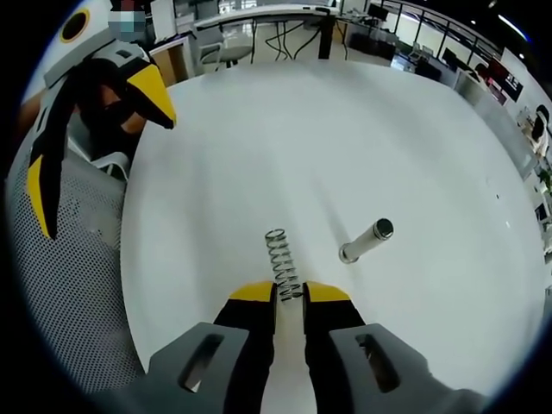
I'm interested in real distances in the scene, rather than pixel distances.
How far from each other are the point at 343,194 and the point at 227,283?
0.396 ft

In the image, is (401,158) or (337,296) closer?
(337,296)

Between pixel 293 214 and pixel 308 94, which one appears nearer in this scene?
pixel 293 214

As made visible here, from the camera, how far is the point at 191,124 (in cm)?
20.7

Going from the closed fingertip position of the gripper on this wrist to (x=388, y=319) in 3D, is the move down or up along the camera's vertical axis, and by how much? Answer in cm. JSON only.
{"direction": "down", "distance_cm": 2.9}

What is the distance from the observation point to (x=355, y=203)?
0.498 ft

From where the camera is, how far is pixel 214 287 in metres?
0.116

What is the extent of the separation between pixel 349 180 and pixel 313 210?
0.049 metres

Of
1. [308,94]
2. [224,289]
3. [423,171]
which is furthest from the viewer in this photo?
[308,94]

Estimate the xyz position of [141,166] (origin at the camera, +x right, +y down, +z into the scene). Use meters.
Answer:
(-0.174, -0.044, 0.173)

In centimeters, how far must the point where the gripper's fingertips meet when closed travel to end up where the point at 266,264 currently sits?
2.4

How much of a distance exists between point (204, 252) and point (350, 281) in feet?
0.370

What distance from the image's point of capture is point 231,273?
0.400 feet

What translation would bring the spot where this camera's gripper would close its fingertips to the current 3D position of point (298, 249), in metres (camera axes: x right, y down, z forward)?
(0.008, -0.027, 0.006)

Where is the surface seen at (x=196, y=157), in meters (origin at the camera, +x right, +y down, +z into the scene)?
(-0.093, -0.049, 0.177)

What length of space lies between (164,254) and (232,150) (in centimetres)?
12.2

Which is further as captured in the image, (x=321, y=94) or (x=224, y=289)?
(x=321, y=94)

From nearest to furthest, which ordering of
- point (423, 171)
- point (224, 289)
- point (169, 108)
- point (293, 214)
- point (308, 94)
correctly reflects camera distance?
point (169, 108) → point (224, 289) → point (293, 214) → point (423, 171) → point (308, 94)

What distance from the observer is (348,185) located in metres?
0.160

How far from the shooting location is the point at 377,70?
353 millimetres

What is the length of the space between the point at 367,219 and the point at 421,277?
3.00 inches

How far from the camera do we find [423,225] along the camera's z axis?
0.141 m

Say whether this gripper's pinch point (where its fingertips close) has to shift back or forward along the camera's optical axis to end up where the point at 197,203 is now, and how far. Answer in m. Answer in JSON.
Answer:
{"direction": "forward", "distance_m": 0.024}

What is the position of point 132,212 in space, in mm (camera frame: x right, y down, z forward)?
(-158, 10, 143)

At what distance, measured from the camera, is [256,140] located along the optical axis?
0.188 metres

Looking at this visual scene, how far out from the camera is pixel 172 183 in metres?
0.160

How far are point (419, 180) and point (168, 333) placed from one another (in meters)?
0.288
